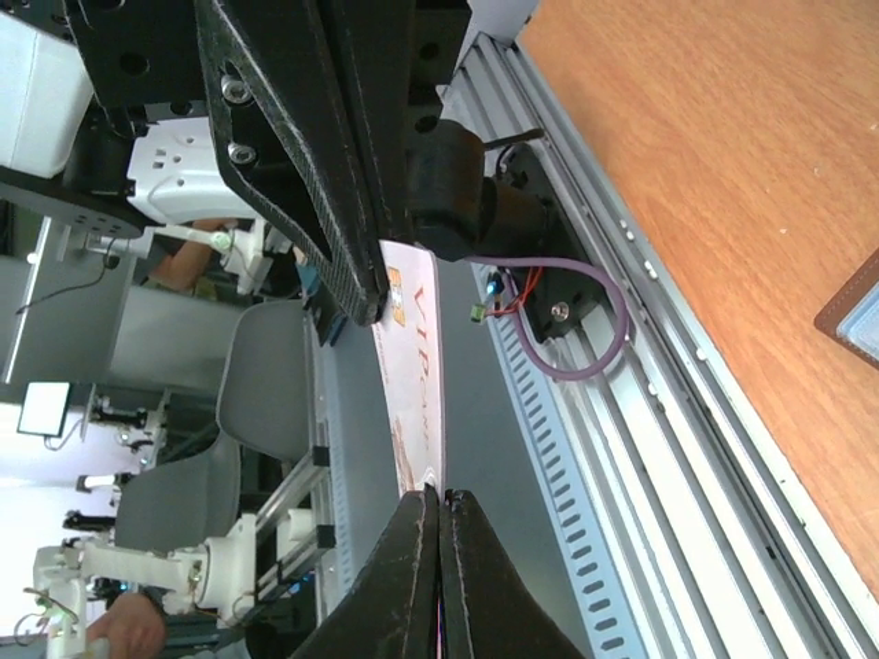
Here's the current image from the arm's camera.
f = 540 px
Gripper aimed at the white credit card at x=407, y=330, within 1 centimetre?
No.
